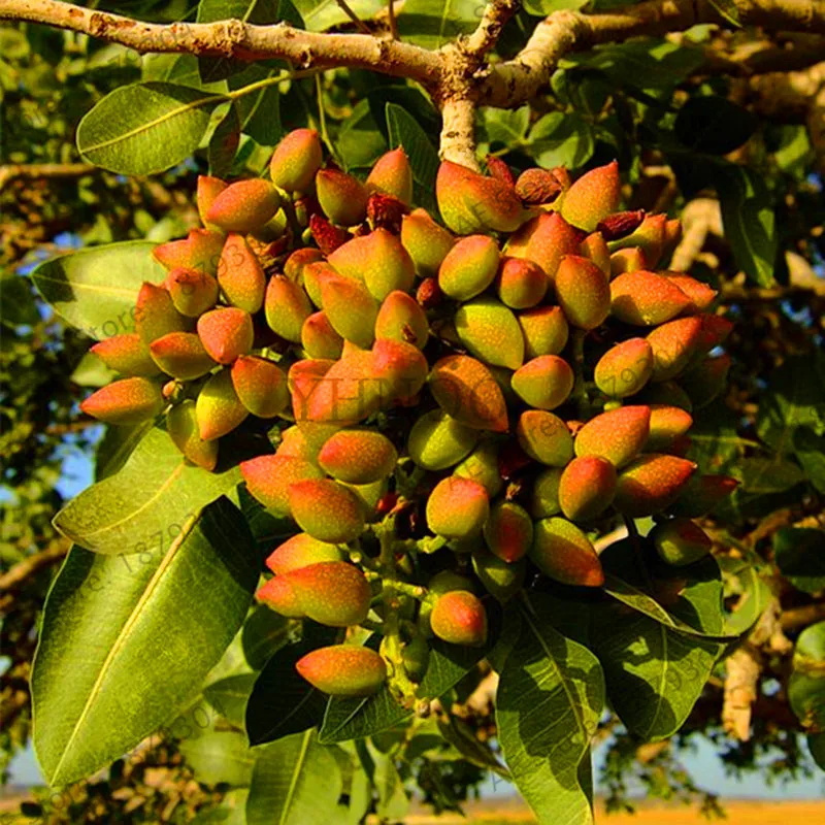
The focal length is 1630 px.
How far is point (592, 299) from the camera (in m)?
0.403
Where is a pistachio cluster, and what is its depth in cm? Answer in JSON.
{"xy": [428, 387], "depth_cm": 40.8}
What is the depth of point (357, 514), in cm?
39.5
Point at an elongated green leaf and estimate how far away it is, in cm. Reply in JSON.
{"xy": [135, 640], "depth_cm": 43.8}
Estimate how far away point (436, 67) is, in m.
0.460
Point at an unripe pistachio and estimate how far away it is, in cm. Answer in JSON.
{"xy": [476, 201], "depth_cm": 41.6}
